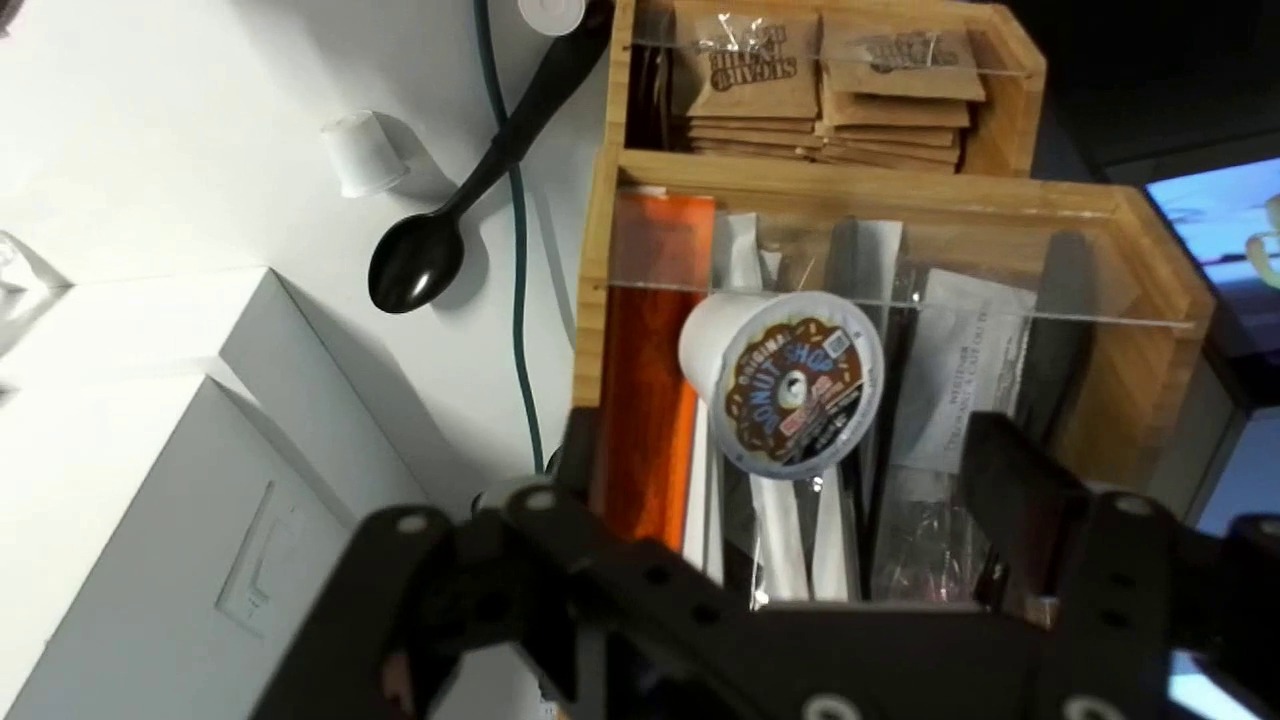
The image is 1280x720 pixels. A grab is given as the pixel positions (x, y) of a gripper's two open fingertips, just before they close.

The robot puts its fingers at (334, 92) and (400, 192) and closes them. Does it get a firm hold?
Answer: Yes

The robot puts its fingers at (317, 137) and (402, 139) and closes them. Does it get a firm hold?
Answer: Yes

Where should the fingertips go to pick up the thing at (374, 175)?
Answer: [[311, 112], [422, 178]]

